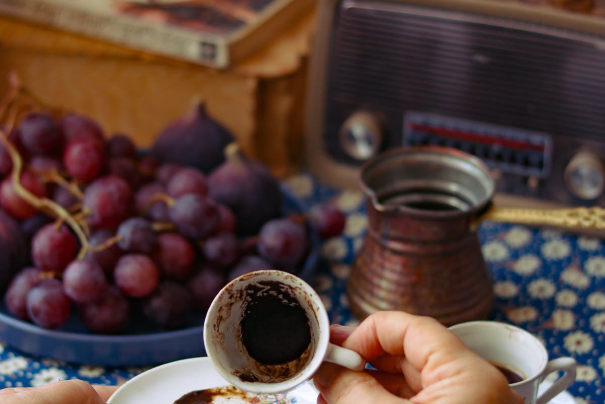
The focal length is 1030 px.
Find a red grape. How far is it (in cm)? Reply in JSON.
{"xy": [21, 291], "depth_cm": 57.1}
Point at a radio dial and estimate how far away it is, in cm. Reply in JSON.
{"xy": [361, 136], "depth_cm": 71.8}
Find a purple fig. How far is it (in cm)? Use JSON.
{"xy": [193, 141], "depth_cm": 67.8}
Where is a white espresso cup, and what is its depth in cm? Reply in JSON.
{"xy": [270, 333], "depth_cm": 47.7}
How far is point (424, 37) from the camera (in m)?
0.680
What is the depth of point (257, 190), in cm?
63.9
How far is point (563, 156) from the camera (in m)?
0.674
